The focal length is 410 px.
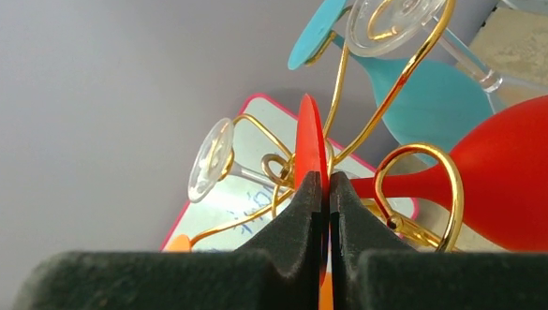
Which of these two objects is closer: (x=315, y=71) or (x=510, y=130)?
(x=510, y=130)

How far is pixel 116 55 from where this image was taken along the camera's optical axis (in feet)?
1.877

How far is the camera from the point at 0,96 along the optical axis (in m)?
0.570

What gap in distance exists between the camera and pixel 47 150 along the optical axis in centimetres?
61.0

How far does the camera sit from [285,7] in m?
0.581

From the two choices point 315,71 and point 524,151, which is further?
point 315,71

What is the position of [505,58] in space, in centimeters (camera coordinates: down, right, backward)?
(-13.9, 33.3, -54.0)

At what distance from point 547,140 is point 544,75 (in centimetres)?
43.8

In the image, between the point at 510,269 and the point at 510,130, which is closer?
the point at 510,269

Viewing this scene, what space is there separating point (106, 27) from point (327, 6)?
0.368 metres

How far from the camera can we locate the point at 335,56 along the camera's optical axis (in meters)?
0.626

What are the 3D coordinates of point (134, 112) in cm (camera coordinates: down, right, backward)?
(-6.1, -19.6, -60.9)

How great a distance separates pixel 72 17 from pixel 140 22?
8.0 centimetres

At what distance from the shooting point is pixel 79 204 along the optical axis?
654 millimetres

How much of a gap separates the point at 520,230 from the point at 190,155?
1.840 feet

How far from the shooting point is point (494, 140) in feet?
0.447

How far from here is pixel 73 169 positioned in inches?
24.76

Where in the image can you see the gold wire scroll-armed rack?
(421,148)
